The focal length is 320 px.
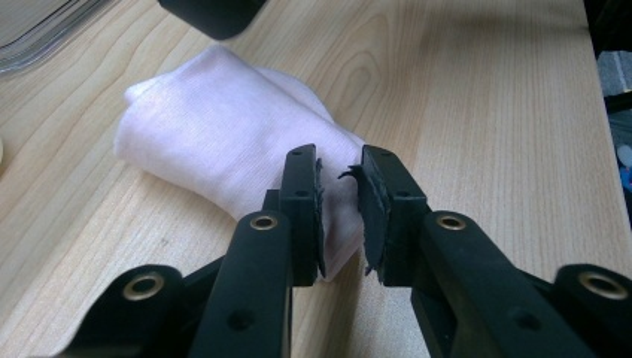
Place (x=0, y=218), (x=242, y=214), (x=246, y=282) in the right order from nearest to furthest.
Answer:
(x=246, y=282), (x=242, y=214), (x=0, y=218)

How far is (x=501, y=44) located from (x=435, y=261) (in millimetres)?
169

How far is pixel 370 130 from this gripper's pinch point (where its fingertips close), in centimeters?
4.2

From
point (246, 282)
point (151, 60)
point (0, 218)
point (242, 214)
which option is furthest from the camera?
point (151, 60)

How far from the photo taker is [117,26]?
0.590 feet

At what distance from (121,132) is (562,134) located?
17.8cm

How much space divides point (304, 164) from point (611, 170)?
138mm

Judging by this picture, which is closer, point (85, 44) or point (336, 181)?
point (336, 181)

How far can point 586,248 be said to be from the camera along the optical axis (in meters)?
0.117

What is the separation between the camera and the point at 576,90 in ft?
0.529

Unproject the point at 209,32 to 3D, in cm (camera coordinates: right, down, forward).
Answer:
(-3.2, -4.3, 9.5)

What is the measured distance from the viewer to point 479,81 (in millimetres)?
163

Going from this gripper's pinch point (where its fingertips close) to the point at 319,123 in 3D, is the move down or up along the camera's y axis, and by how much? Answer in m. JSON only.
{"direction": "up", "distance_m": 0.020}

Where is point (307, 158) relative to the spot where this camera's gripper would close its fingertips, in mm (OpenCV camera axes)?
(-12, -7, -24)

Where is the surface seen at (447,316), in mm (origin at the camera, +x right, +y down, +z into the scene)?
(26, 27, 64)

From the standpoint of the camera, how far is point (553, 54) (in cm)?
17.6

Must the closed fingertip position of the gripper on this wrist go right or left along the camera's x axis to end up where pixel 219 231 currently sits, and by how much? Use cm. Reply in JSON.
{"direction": "left", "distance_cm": 4.5}

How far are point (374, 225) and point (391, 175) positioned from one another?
0.043 ft

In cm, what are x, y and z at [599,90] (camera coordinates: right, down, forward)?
(14.3, -4.5, 16.2)

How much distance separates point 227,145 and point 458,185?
91 mm

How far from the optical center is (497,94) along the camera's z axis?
15.8 centimetres

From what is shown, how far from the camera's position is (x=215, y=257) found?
11.2 cm

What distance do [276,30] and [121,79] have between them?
0.084 m

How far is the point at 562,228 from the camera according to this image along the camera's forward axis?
12.1 centimetres

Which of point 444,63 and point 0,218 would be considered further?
point 444,63

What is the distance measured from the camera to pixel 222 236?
116mm

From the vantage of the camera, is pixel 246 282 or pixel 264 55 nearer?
pixel 246 282
